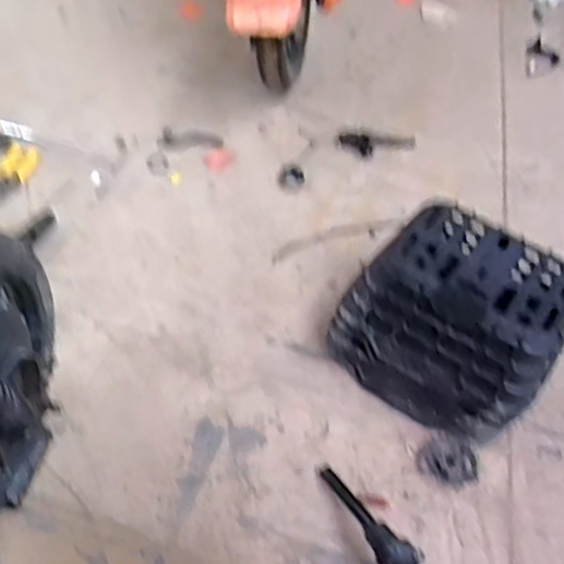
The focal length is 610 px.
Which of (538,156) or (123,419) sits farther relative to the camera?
(538,156)

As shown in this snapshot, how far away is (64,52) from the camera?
148.6cm

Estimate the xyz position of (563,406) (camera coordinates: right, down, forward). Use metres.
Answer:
(0.464, 0.220, 1.063)

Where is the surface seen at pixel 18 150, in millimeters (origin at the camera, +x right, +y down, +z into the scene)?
(-543, -257, 1260)

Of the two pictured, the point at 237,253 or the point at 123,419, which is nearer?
the point at 123,419

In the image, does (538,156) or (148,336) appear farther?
(538,156)

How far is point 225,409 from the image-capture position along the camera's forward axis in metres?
0.948

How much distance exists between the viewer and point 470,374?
896 mm

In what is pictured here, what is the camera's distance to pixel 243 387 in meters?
0.983

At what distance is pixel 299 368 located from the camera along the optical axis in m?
1.019

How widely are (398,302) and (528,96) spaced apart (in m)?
0.909

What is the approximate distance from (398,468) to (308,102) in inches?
34.76

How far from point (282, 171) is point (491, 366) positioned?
624 mm

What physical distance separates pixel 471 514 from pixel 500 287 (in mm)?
340

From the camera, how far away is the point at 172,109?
4.627 ft

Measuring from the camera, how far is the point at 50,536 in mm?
773

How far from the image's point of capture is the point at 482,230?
1.004m

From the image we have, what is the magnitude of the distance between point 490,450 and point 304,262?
1.514ft

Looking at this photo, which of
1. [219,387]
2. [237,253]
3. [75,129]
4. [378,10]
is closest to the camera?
[219,387]

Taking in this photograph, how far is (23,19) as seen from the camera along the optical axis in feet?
5.098

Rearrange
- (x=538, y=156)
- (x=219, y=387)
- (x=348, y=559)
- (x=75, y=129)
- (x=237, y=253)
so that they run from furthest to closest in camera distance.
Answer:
(x=538, y=156)
(x=75, y=129)
(x=237, y=253)
(x=219, y=387)
(x=348, y=559)

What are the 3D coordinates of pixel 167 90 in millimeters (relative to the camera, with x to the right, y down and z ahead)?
(-266, -409, 1448)

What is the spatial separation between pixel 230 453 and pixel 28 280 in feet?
1.264
